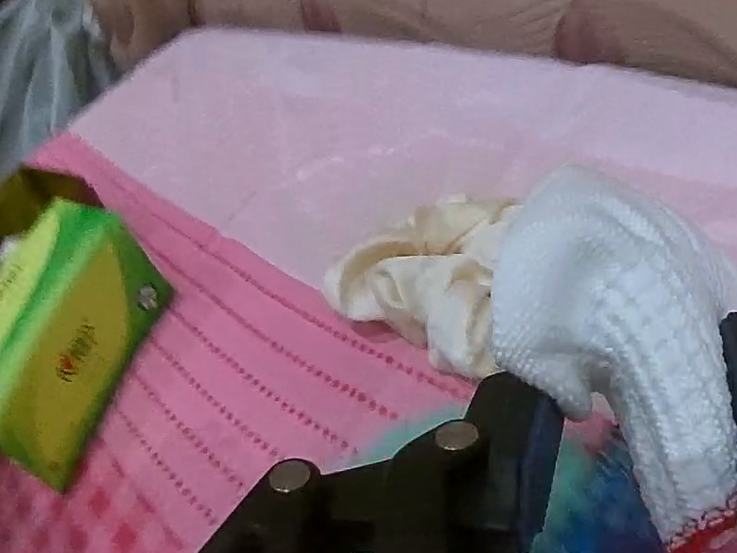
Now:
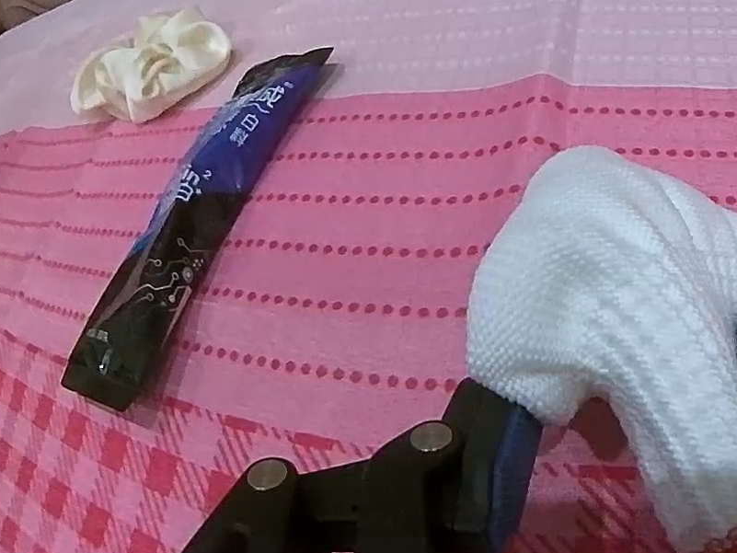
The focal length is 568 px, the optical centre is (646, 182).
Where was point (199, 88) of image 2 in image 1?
hidden
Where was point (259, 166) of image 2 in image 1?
hidden
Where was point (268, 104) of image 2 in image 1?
hidden
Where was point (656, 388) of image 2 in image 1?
moved
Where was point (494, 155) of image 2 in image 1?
out of view
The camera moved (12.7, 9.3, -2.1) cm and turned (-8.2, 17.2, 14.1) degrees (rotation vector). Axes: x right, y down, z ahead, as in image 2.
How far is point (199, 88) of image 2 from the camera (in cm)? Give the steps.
Match in image 1: hidden, so can't triangulate
Estimated depth ≈ 20.8 cm
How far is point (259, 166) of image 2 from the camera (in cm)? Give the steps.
Match in image 1: hidden, so can't triangulate
Estimated depth ≈ 17.3 cm
